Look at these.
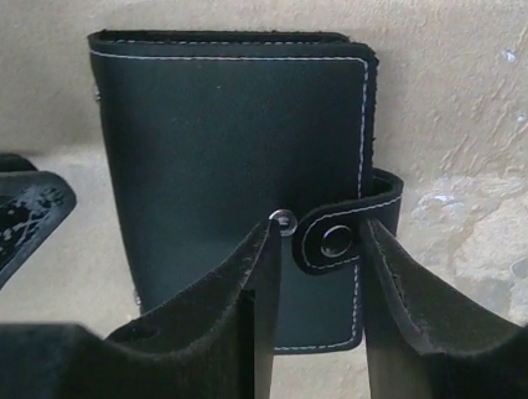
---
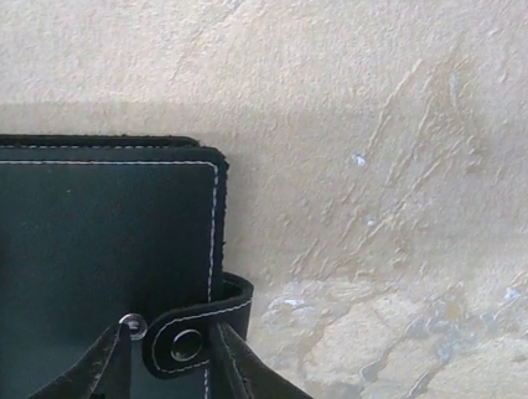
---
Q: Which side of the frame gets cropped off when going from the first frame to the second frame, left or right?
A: left
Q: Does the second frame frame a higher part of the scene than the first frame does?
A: yes
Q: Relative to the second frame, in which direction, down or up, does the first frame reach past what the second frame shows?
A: down
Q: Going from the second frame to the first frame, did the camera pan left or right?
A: left
